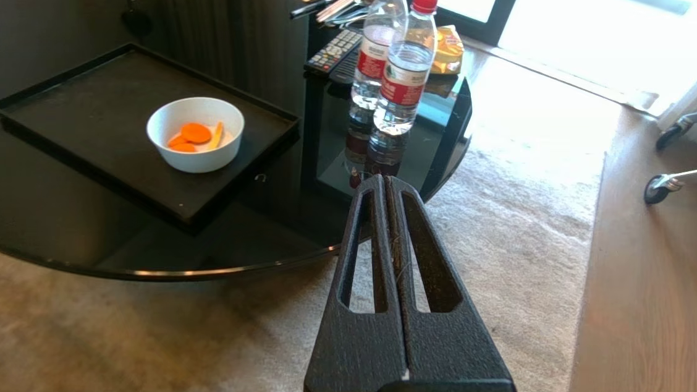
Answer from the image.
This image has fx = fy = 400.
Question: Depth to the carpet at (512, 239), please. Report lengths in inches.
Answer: 43.4

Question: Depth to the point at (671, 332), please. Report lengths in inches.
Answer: 38.5

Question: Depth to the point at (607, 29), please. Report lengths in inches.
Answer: 74.0

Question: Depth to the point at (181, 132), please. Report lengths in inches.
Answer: 22.6

